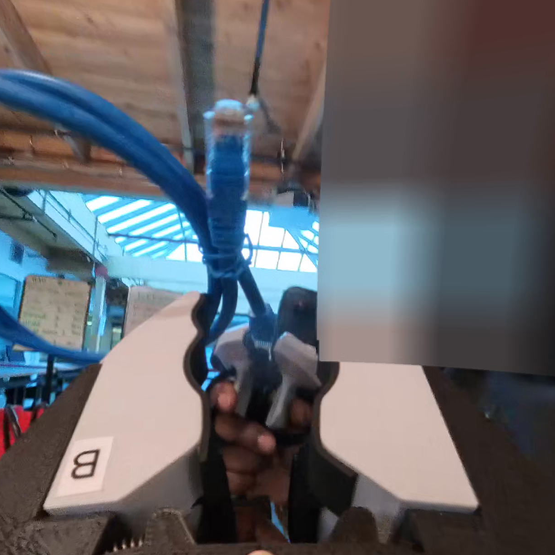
Does the camera see the surface at [142, 76] from a shorter distance than the surface at [216, 146]? Answer yes or no. Answer: No
If you measured from the camera, would the surface at [272, 395] or the surface at [61, 375] be closer? Use a full sentence. Answer: In the depth comparison of the surface at [272, 395] and the surface at [61, 375], the closer one is the surface at [272, 395].
Are the camera and the surface at [285, 4] separated by more than 3.8 m? Answer yes or no. Answer: No
Check whether the surface at [243, 195] lies at a greater depth than the surface at [63, 50]. Answer yes or no. Answer: No
Distance from the surface at [142, 76] to the surface at [285, 4]? Round it. Use a full sentence. Answer: The real-world distance between the surface at [285, 4] and the surface at [142, 76] is approximately 1.5 m.
Taking depth into account, what's the distance between the surface at [63, 50] and the surface at [61, 375]? Round it. Use a full sentence. Answer: Measured point to point, the surface at [63, 50] and the surface at [61, 375] are 3.3 m apart.
